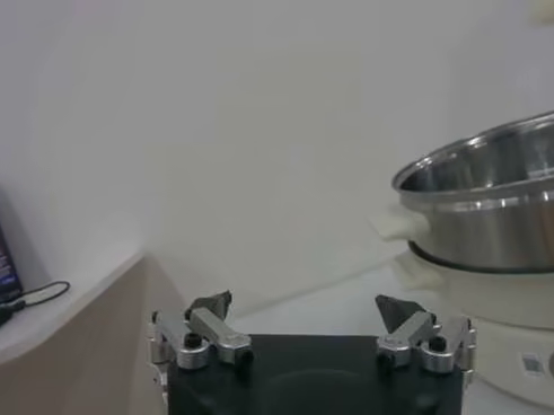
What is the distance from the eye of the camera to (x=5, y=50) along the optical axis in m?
0.746

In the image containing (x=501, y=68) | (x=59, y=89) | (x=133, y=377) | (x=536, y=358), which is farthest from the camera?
(x=133, y=377)

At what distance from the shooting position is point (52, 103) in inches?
29.79

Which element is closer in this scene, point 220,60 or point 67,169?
point 220,60

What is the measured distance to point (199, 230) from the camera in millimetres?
774

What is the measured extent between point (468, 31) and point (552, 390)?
0.607m

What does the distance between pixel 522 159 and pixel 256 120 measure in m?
0.454

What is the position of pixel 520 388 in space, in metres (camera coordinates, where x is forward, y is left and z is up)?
(0.336, -0.228, -0.169)

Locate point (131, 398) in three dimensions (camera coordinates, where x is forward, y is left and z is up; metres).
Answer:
(0.857, 0.336, -0.441)

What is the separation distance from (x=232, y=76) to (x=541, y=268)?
60.5 cm

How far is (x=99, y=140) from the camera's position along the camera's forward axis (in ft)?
2.498

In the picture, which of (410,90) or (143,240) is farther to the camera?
(143,240)

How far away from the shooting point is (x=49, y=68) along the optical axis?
746 millimetres

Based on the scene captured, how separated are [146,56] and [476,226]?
669mm

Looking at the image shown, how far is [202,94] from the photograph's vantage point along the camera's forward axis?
0.729 meters

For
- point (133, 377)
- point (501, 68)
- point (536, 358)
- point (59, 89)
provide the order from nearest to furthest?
point (536, 358) → point (501, 68) → point (59, 89) → point (133, 377)

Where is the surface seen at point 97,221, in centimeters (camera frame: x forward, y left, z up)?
(79.1, 37.7, -3.0)

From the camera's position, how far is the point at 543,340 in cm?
30.8

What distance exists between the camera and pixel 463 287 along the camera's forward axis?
344 millimetres

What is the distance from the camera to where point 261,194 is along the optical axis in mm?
751

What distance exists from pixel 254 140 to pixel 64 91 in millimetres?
390

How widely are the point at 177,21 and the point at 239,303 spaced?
1.868 ft

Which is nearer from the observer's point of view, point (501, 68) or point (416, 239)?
point (416, 239)
